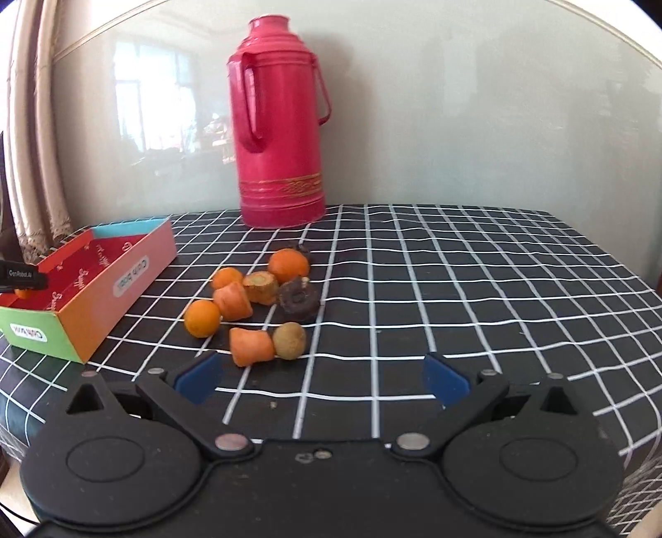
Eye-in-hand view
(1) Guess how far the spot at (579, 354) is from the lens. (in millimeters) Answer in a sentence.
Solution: The spot at (579, 354) sits 182mm from the camera.
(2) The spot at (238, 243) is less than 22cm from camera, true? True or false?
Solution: False.
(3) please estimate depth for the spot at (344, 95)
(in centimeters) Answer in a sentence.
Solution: From the viewpoint of this photo, the spot at (344, 95) is 48.8cm away.
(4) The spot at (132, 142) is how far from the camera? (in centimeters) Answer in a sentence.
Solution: The depth of the spot at (132, 142) is 55.0cm.
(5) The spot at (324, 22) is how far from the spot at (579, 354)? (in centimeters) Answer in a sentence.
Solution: Taking depth into account, the spot at (579, 354) and the spot at (324, 22) are 62.7cm apart.
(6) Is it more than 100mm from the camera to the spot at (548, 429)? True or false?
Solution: False.
